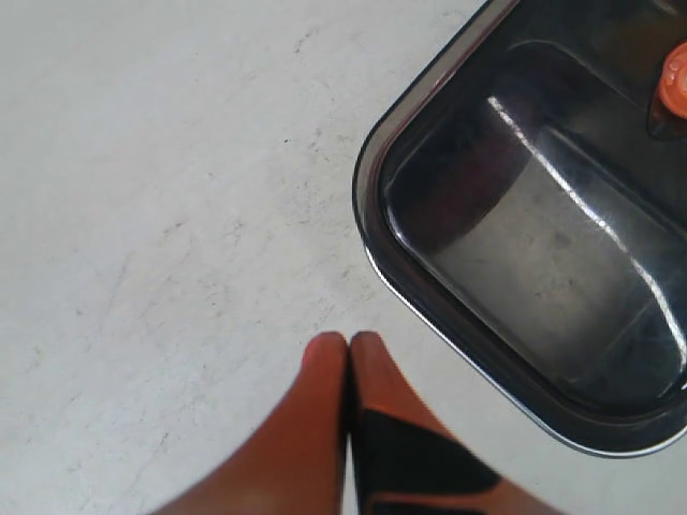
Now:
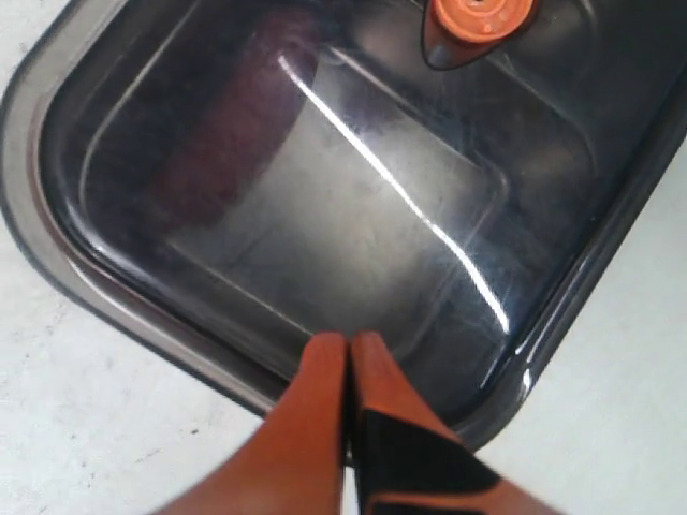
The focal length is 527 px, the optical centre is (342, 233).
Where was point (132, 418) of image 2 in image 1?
hidden
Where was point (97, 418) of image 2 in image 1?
hidden
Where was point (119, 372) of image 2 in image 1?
hidden
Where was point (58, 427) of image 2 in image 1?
hidden
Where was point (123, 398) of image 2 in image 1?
hidden
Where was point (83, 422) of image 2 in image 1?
hidden
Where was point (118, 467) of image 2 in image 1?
hidden
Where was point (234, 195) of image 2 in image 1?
[459, 232]
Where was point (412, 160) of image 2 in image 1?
[610, 221]
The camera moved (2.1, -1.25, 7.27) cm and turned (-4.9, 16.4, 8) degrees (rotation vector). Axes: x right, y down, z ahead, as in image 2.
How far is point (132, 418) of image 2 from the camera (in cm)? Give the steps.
Same point in image 1: hidden, so can't triangulate
Estimated depth ≈ 19.5 cm
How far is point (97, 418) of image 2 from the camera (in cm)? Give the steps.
Same point in image 1: hidden, so can't triangulate
Estimated depth ≈ 19.3 cm
